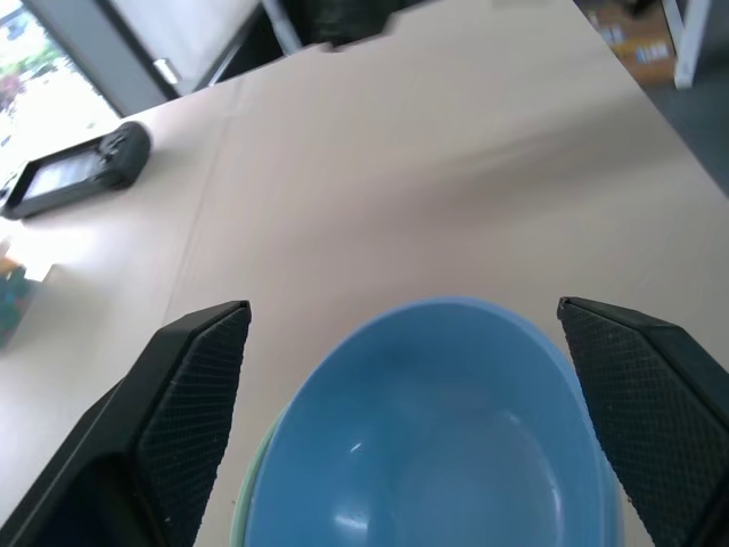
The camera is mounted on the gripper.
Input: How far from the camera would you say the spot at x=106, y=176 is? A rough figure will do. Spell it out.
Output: Fifty-two centimetres.
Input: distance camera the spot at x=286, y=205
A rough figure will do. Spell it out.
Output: Thirty-nine centimetres.
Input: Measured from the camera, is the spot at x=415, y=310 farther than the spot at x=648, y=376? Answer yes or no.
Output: Yes.
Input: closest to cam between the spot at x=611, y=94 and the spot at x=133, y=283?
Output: The spot at x=611, y=94.
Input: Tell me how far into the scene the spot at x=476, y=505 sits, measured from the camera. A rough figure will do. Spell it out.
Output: Nineteen centimetres.
